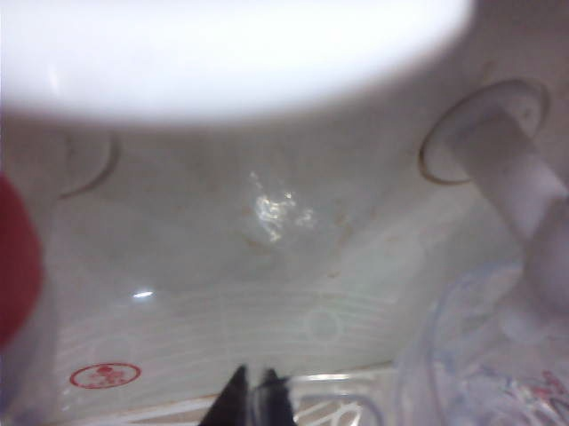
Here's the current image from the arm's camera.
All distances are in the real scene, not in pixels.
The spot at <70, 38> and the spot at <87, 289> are 0.073 m apart.
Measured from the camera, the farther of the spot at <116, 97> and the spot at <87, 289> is the spot at <87, 289>.
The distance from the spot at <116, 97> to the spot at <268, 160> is 0.034 m.
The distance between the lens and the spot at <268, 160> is 0.093 m.
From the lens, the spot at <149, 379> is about 0.169 m away.
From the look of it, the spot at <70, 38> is 0.064 m from the camera.
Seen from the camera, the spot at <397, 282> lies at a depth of 0.156 m.
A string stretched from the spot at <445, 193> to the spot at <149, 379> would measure 0.138 m.
